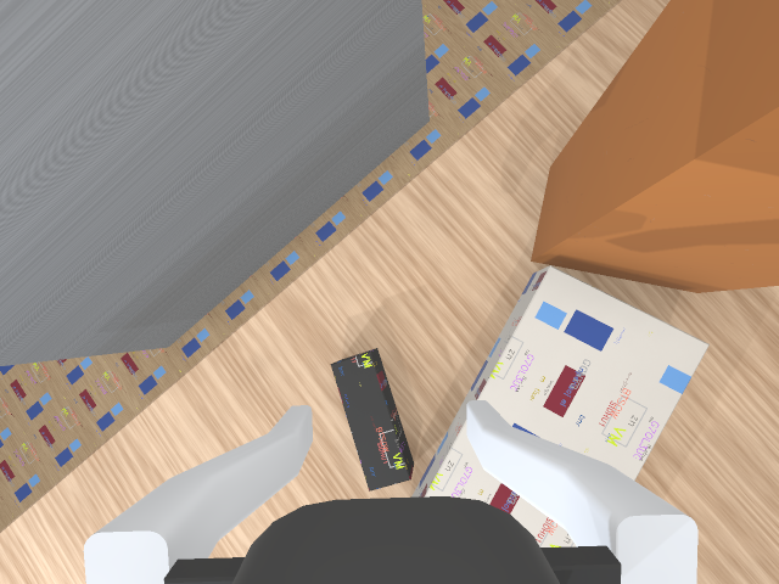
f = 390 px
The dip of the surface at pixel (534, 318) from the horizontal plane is 0°.
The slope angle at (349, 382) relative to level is 0°.
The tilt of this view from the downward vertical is 9°.
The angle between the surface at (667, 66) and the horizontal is 90°.
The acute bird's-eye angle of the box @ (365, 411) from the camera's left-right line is 72°.
